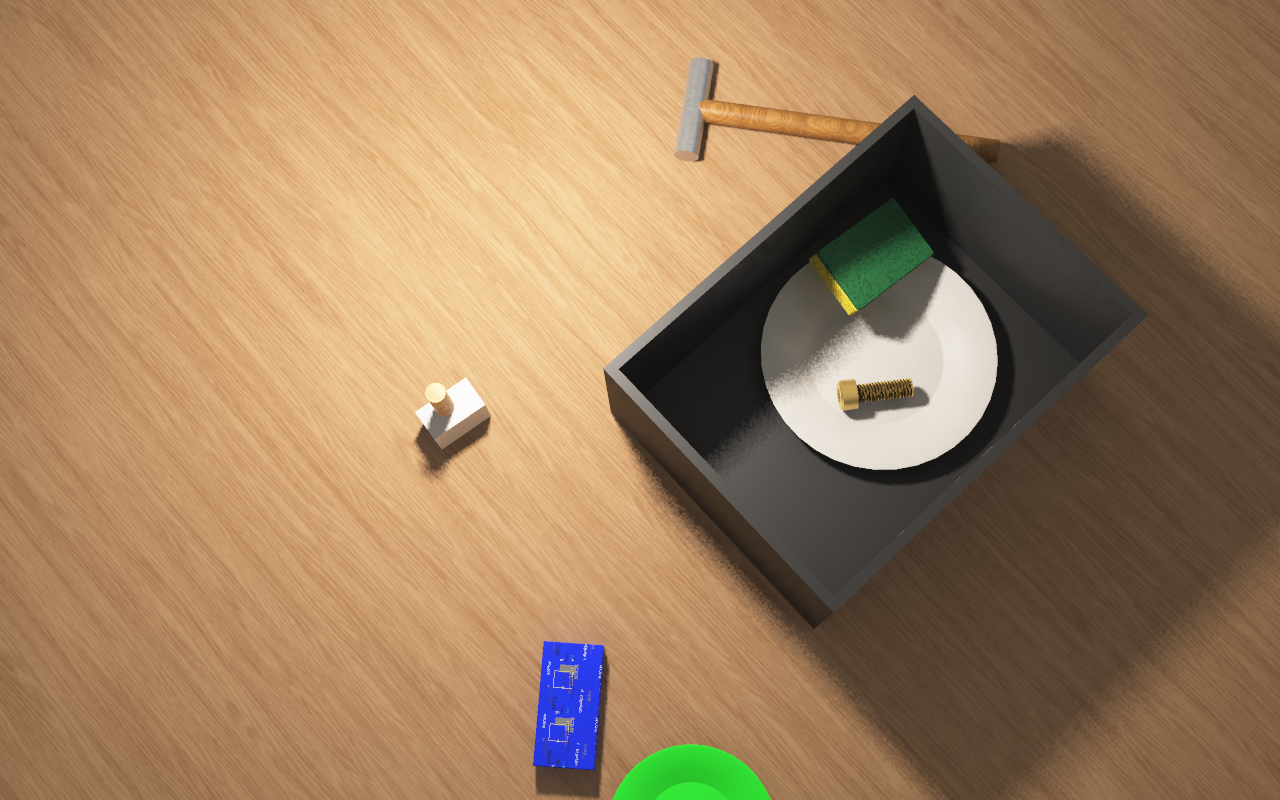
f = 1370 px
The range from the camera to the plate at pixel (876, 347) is 5ft.
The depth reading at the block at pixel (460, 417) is 4ft.
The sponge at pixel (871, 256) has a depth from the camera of 5ft.
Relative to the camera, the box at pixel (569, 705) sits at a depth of 4ft.
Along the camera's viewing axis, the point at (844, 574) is 4ft out.
